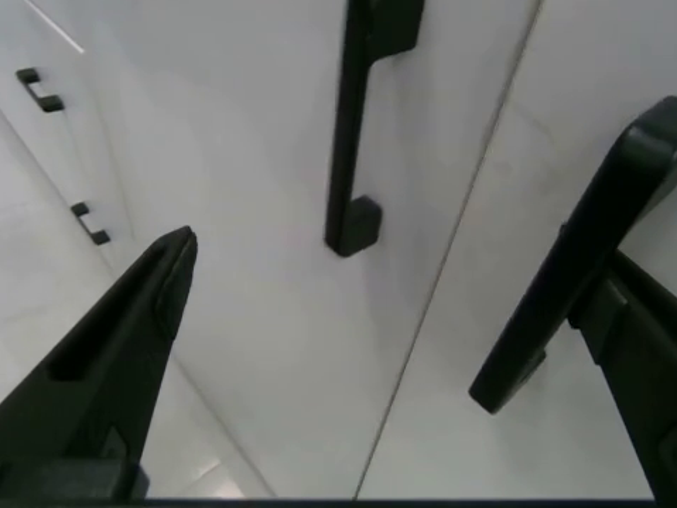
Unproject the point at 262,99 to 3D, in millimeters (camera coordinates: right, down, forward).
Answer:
(-34, -67, 202)

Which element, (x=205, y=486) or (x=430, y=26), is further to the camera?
(x=205, y=486)

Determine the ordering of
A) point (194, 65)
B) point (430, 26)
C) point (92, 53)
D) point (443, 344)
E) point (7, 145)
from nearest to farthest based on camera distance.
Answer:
point (430, 26), point (443, 344), point (194, 65), point (92, 53), point (7, 145)

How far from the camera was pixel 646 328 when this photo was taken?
0.273 ft

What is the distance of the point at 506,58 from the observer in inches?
4.35

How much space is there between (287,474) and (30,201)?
90.8 centimetres

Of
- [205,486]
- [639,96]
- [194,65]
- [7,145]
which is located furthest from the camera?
[7,145]

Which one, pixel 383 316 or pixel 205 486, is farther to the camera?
pixel 205 486

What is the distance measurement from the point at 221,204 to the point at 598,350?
9.32 inches

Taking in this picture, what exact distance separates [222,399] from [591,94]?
0.51 metres

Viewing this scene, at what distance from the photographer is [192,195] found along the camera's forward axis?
12.76 inches

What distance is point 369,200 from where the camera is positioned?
0.17 m

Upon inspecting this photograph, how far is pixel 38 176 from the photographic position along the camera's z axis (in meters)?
1.06

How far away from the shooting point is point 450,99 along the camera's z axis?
0.417ft

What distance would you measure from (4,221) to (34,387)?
111.9 cm

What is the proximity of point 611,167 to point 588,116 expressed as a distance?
1.03 inches

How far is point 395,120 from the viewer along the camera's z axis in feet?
0.48

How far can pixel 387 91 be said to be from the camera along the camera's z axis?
0.467 ft

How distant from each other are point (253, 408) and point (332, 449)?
14.4 centimetres

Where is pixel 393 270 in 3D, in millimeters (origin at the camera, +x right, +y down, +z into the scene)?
(21, 7, 178)

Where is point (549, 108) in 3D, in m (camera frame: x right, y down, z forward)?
(0.048, -0.034, 0.106)

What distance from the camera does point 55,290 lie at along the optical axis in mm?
858

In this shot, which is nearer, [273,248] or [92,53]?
[273,248]
